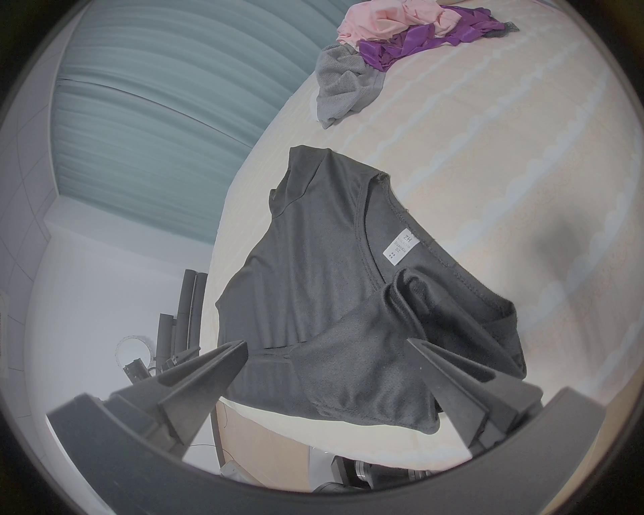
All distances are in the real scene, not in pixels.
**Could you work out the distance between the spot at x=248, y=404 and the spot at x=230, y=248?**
roughly 52.7 cm

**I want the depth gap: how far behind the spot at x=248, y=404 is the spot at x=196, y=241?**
roughly 188.3 cm

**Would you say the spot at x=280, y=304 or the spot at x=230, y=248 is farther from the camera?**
the spot at x=230, y=248

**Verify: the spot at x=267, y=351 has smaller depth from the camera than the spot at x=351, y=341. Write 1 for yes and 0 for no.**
0

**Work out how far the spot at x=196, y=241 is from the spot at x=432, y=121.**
roughly 276.8 cm

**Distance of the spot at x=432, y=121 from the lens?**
roughly 15.1 cm

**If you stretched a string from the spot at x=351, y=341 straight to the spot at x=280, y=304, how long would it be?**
roughly 15.0 cm

